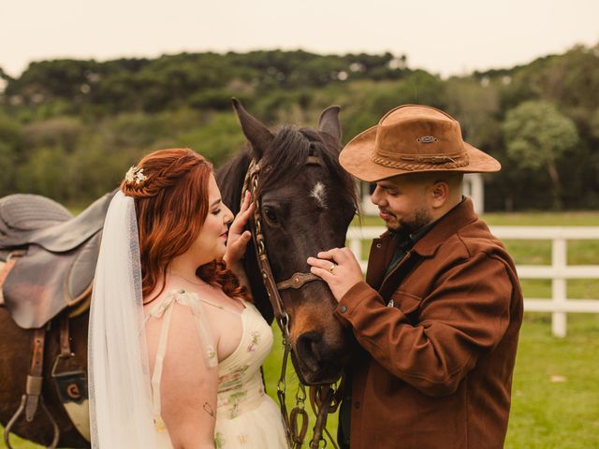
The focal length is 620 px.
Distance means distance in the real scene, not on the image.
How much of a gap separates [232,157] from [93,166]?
46309 mm

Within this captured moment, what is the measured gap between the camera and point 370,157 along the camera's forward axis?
2117 millimetres

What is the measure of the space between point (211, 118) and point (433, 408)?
72.0m

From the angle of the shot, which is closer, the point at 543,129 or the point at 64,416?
the point at 64,416

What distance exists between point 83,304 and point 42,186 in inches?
1615

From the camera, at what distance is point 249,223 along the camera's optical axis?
2561 mm

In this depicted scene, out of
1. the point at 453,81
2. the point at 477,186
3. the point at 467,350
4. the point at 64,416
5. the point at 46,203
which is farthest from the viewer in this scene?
the point at 453,81

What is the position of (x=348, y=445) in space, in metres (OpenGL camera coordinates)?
(0.18, -0.81, -2.26)

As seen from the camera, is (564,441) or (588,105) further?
(588,105)

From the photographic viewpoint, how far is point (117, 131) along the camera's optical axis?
65.5 meters

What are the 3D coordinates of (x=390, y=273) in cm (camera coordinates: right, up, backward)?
(30, -16, -204)

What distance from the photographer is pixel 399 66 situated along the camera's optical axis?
254 ft

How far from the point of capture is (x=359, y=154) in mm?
2180

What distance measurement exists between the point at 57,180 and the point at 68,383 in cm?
4418

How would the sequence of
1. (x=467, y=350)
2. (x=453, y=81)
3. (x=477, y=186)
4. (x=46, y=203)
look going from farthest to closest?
(x=453, y=81)
(x=477, y=186)
(x=46, y=203)
(x=467, y=350)

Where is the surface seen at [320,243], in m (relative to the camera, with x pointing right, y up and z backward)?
(0.08, -0.07, -2.24)

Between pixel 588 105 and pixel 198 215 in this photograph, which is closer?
pixel 198 215

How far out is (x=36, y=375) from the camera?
123 inches

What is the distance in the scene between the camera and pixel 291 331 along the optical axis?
221cm

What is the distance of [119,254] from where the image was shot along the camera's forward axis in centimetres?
200

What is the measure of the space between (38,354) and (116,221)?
1513 mm

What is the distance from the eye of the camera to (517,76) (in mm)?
59438

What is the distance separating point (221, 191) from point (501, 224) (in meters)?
22.7
